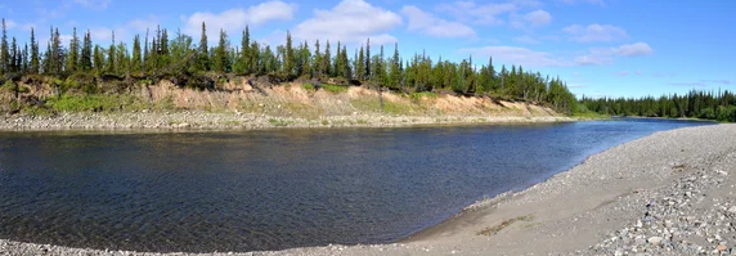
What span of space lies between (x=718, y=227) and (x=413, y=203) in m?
9.98

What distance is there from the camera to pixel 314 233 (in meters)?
13.5

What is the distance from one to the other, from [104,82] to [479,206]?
67.9 metres

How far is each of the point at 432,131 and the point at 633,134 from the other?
88.2 feet

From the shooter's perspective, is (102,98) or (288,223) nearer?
(288,223)

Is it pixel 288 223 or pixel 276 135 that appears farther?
pixel 276 135

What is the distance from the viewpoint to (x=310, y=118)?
74.0 meters

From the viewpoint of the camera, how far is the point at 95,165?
85.5ft

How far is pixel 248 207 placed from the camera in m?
16.4

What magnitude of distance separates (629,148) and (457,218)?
24.4 metres

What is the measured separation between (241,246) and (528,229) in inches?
302

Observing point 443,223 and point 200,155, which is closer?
point 443,223

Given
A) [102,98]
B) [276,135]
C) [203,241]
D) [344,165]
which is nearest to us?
[203,241]

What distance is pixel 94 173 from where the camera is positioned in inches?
923

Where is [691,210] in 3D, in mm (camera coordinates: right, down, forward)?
(7549, 1921, 10513)

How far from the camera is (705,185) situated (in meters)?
13.1

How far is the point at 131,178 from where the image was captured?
21998 millimetres

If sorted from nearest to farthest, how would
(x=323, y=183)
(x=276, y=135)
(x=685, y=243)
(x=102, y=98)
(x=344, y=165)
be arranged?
(x=685, y=243), (x=323, y=183), (x=344, y=165), (x=276, y=135), (x=102, y=98)

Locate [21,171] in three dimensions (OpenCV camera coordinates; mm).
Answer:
(-17673, 2231, 23367)

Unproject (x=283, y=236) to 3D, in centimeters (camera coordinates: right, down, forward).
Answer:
(-244, 313, 1319)

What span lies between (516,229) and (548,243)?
7.12 ft

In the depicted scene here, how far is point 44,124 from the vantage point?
54759mm

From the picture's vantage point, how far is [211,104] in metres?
71.5
